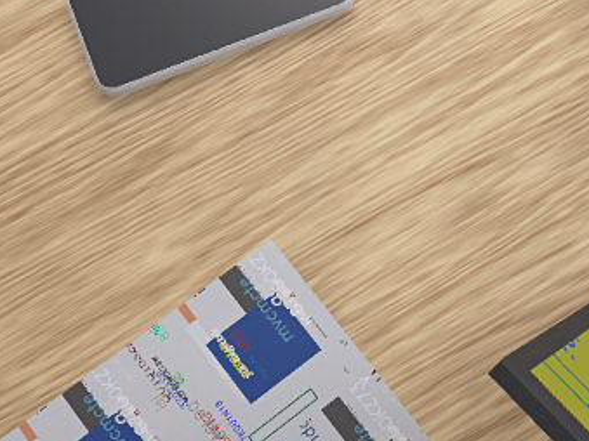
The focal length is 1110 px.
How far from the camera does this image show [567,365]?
1.263 ft

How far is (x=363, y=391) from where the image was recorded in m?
0.541

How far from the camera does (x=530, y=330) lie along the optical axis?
0.539 m

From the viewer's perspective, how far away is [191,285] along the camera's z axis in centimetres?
57.0

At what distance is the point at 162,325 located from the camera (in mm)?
565
